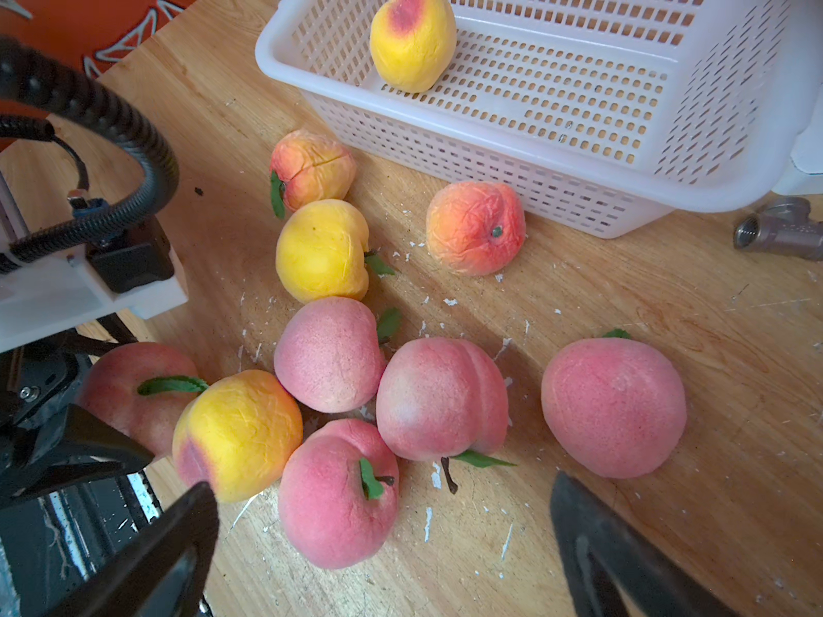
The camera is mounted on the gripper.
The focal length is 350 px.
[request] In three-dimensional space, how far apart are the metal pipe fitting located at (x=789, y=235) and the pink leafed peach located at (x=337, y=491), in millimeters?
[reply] approximately 339 mm
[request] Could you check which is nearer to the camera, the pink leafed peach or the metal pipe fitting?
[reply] the pink leafed peach
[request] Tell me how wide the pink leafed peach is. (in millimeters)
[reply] approximately 68 mm
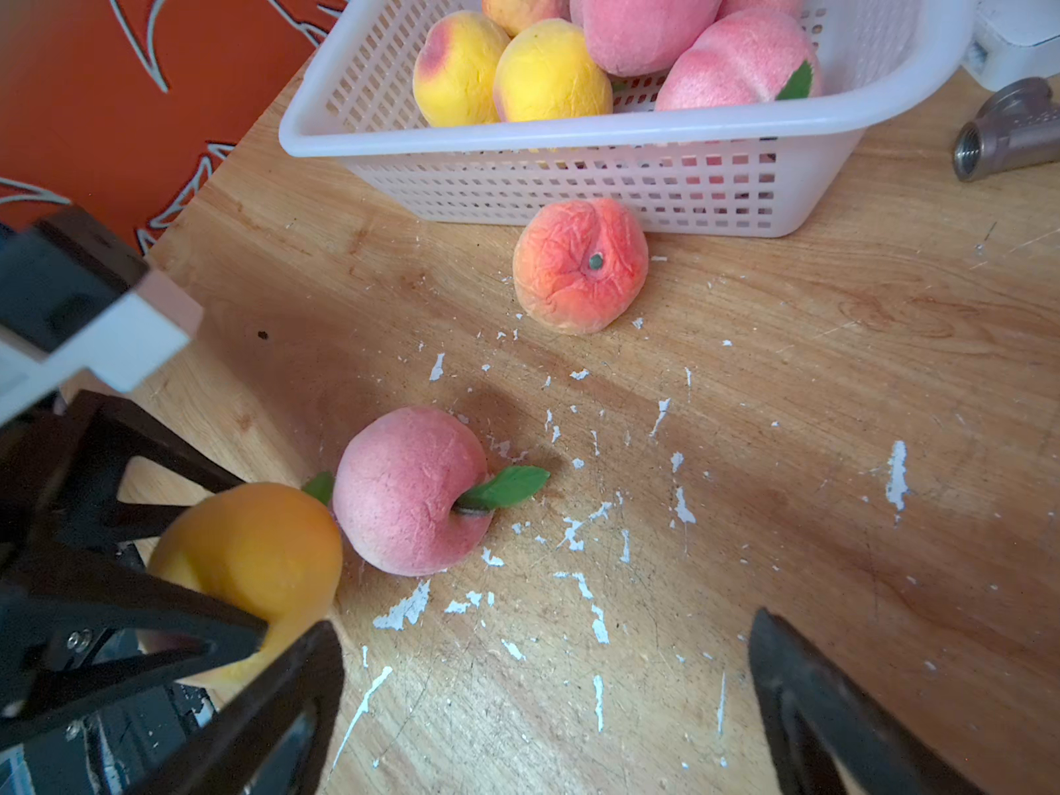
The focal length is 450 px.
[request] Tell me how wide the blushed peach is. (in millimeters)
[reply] approximately 69 mm
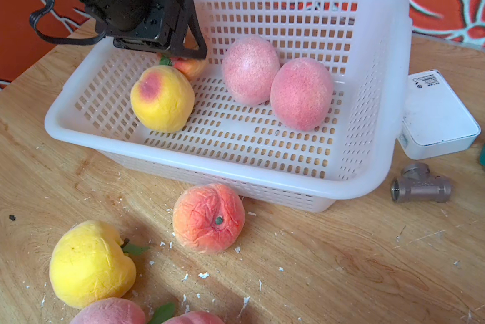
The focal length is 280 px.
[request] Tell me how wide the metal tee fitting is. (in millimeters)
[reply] approximately 37 mm
